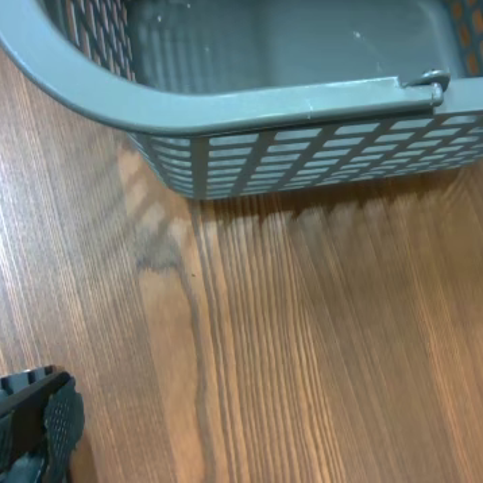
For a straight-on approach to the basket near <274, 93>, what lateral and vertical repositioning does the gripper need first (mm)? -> left 10 and up 48
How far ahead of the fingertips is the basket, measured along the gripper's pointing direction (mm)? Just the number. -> 110
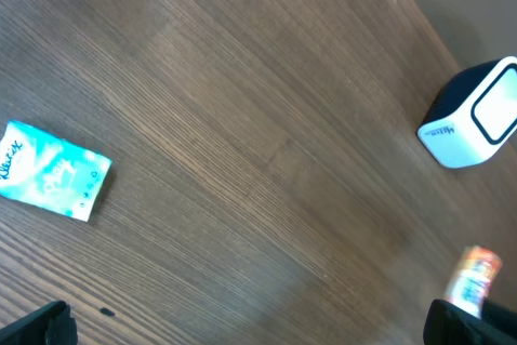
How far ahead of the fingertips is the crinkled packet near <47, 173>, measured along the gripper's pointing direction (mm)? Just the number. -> 162
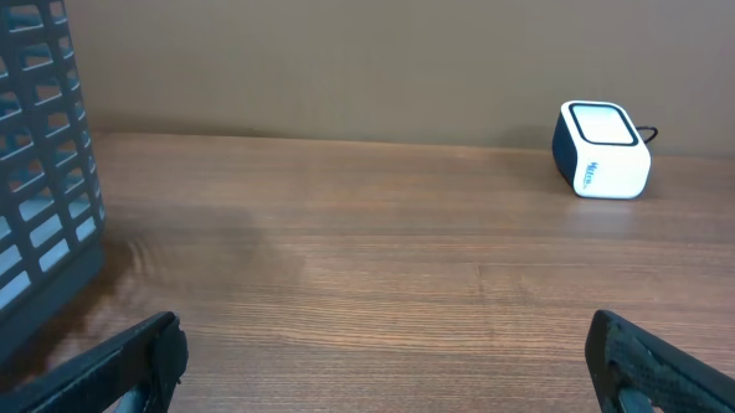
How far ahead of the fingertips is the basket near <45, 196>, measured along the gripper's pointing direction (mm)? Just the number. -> 180
